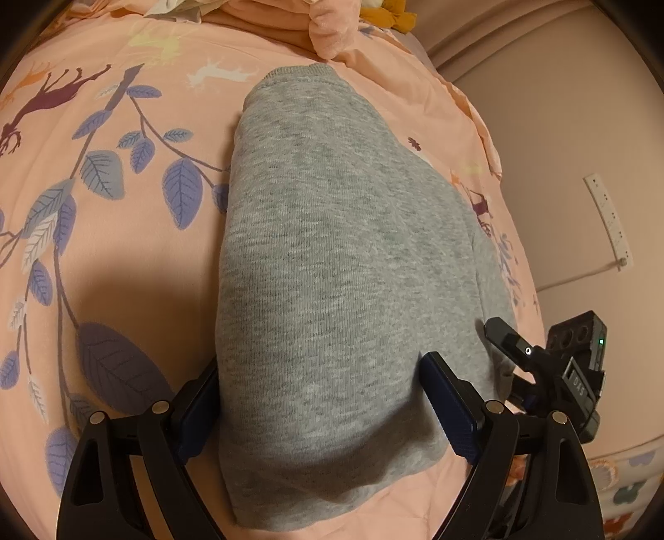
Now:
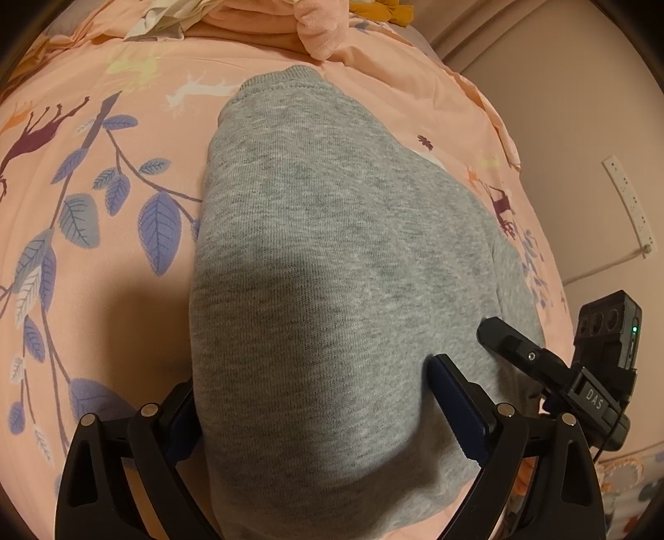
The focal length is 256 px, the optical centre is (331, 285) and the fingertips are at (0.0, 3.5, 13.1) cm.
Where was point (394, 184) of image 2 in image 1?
[394, 171]
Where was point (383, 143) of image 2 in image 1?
[385, 138]
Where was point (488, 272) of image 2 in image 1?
[468, 257]
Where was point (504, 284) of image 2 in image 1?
[481, 271]
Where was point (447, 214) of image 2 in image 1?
[434, 203]
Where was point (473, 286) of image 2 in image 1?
[455, 266]
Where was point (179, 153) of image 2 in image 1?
[201, 127]
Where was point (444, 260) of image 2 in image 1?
[431, 237]
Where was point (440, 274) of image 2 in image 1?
[428, 248]
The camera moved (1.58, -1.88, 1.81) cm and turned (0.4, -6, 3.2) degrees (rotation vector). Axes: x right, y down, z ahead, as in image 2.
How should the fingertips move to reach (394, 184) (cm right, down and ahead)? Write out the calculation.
Match in image 1: (394, 171)
Lens distortion: small
Corrected for the turn = (394, 171) rotated by (-0.4, 6, -3.2) degrees = (416, 165)
Parallax in x = 416 - 394 = 22 px
Pixels from centre = 416 - 331 = 85 px
Depth = (focal length * move right - pixels from centre * move ahead) / parallax = (256 * 1.58 - 85 * 1.81) / 22 = (404.48 - 153.85) / 22 = 250.63 / 22 = 11.4 cm
Right of the camera ~ 3.1 cm
Down from the camera ~ -4.9 cm
Offset = (right, down, depth) - fingertips = (3.1, -4.9, 11.4) - (0.0, 3.5, 13.1) = (3.1, -8.4, -1.7) cm
If I closed now, would that point be between the fingertips? no
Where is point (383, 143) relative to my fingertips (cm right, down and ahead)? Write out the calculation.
Match in image 1: (385, 138)
Lens distortion: significant, but it mostly cancels in the depth
Corrected for the turn = (385, 138) rotated by (-0.4, 6, -3.2) degrees = (405, 133)
Parallax in x = 405 - 383 = 22 px
Pixels from centre = 405 - 331 = 74 px
Depth = (focal length * move right - pixels from centre * move ahead) / parallax = (256 * 1.58 - 74 * 1.81) / 22 = (404.48 - 133.94) / 22 = 270.54 / 22 = 12.3 cm
Right of the camera ~ 2.8 cm
Down from the camera ~ -7.8 cm
Offset = (right, down, depth) - fingertips = (2.8, -7.8, 12.3) - (0.0, 3.5, 13.1) = (2.8, -11.3, -0.8) cm
If I closed now, would that point be between the fingertips? no
